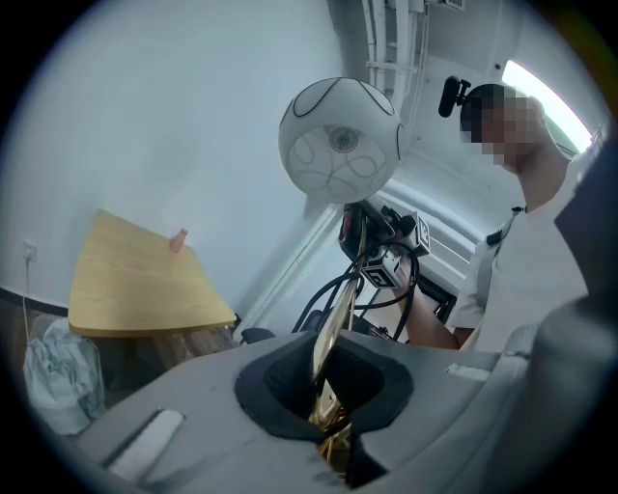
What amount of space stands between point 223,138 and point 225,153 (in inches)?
3.57

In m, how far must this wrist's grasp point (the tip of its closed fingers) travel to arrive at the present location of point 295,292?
1.297

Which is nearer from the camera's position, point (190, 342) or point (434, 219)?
point (190, 342)

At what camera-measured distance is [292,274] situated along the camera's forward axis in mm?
1360

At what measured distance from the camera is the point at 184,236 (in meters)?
0.662

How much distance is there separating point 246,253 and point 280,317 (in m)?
0.689

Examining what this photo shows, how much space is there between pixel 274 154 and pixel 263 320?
56.96 inches

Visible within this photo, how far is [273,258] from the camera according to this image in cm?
159.6

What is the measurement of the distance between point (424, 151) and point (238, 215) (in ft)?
7.630

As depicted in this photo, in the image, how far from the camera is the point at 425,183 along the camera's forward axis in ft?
4.556

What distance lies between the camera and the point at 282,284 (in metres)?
1.338

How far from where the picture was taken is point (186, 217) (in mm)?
692

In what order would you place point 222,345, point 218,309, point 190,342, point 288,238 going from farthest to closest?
point 288,238
point 222,345
point 190,342
point 218,309

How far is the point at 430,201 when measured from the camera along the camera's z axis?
3.758ft

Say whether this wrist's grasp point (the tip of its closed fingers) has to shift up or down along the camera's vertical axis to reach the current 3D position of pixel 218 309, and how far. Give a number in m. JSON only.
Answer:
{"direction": "down", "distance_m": 0.215}

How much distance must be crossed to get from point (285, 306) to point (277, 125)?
4.938ft

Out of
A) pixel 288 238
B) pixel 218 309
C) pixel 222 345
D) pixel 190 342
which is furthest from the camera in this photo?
pixel 288 238

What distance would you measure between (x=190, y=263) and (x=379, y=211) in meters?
0.886

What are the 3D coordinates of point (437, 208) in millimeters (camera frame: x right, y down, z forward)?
(1223, -374, 1122)

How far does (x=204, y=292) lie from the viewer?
559mm

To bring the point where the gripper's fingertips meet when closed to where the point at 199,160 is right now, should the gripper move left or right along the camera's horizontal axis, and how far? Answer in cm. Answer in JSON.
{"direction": "left", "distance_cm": 60.6}

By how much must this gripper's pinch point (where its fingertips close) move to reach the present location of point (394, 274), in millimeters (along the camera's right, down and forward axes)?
(126, -10, 105)

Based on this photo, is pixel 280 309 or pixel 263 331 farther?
pixel 280 309

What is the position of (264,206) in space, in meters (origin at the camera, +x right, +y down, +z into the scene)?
(-0.401, -0.346, 1.183)

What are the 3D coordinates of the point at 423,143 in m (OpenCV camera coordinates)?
(1.468, -1.370, 1.379)

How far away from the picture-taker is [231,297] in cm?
137.0
